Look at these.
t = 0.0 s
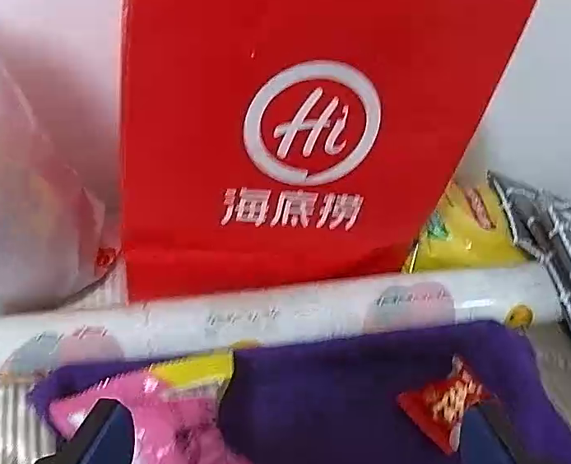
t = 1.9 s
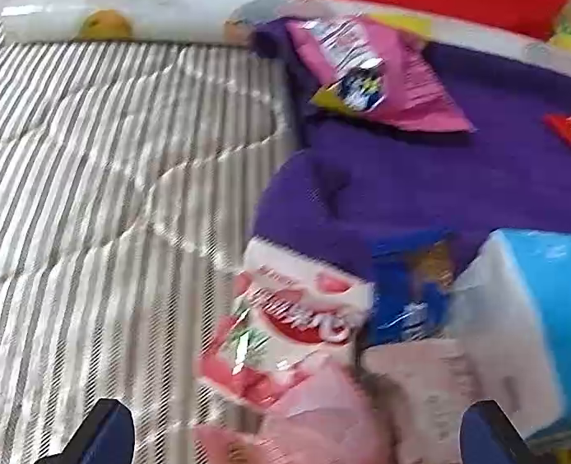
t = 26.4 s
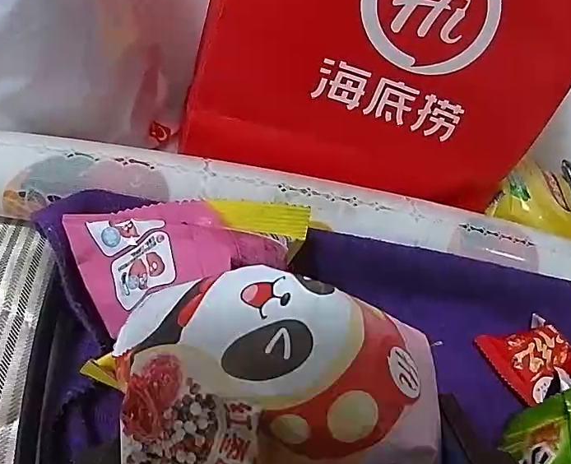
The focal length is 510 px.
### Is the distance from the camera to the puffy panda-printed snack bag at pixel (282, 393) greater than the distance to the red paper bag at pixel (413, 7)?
nope

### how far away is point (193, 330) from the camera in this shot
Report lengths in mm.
about 87 mm

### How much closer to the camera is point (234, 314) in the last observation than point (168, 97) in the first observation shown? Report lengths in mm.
174 mm

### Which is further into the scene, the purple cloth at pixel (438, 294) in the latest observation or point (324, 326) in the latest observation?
the purple cloth at pixel (438, 294) in the latest observation

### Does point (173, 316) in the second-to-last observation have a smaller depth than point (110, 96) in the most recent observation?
yep

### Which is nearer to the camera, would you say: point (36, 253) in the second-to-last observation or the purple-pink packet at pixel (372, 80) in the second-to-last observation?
point (36, 253) in the second-to-last observation

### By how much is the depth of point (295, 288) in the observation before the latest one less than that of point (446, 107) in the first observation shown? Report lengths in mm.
86 mm

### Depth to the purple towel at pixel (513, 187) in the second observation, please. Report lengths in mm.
about 308 mm

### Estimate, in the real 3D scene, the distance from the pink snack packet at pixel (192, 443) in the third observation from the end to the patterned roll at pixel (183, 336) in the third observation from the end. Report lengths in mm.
about 80 mm

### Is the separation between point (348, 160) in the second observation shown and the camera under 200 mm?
nope

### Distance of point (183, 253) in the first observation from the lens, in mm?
about 344 mm

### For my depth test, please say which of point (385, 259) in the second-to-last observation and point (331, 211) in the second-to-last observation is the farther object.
point (331, 211) in the second-to-last observation

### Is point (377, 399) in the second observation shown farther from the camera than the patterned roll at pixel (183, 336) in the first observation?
nope

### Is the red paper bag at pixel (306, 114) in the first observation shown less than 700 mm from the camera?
yep

